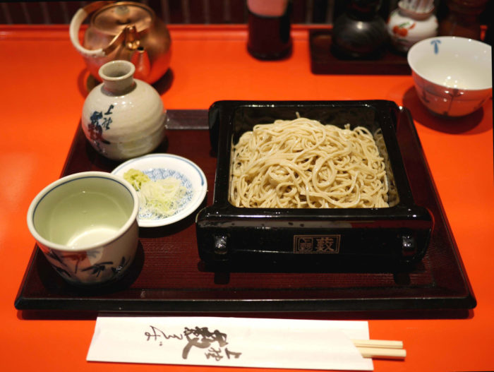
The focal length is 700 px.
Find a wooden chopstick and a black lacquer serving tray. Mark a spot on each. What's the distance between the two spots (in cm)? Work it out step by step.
Wooden chopstick: pixel (380, 349), depth ≈ 51.8 cm
Black lacquer serving tray: pixel (258, 289), depth ≈ 54.7 cm
Gap in the image plane ≈ 9.9 cm
Depth gap = 54.7 - 51.8 = 2.9 cm
Distance = sqrt(gap in the image plane^2 + depth gap^2) = sqrt(9.9^2 + 2.9^2) = 10.3 cm
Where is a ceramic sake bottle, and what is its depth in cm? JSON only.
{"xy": [123, 114], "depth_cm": 62.0}
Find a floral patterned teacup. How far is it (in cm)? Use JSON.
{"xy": [87, 226], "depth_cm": 58.1}
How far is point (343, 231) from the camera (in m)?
0.536
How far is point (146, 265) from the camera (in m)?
0.568
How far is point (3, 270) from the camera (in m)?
0.579
